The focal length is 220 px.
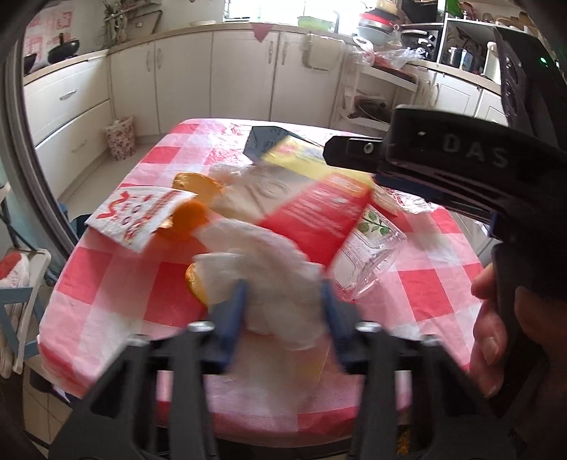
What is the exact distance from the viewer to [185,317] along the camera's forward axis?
134mm

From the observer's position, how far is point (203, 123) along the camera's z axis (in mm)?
396

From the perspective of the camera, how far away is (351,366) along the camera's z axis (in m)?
0.062

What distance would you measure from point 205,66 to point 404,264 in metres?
1.313

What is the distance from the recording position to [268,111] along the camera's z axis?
114.3cm

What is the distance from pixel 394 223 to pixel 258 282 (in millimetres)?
202

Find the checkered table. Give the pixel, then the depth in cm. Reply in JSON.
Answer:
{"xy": [425, 283], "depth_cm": 17.9}

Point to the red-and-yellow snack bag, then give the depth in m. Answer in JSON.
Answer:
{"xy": [319, 209], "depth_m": 0.137}

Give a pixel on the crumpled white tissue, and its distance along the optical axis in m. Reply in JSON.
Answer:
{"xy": [262, 269], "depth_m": 0.111}

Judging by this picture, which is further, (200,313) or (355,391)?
(200,313)

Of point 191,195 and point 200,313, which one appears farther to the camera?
point 191,195

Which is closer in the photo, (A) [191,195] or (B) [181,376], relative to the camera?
(B) [181,376]

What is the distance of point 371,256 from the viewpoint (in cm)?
13.1

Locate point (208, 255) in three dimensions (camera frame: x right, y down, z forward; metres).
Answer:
(-0.040, 0.014, 0.115)

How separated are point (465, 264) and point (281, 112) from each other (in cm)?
121.6

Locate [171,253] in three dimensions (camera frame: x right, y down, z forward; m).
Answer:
(-0.096, 0.020, 0.171)

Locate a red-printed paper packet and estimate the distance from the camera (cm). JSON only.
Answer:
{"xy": [138, 216], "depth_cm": 14.6}

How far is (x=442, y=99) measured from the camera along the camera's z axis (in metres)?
0.646

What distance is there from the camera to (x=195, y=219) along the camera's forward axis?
0.164 meters

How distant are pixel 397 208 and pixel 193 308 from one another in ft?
0.776

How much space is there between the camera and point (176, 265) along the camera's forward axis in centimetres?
16.4
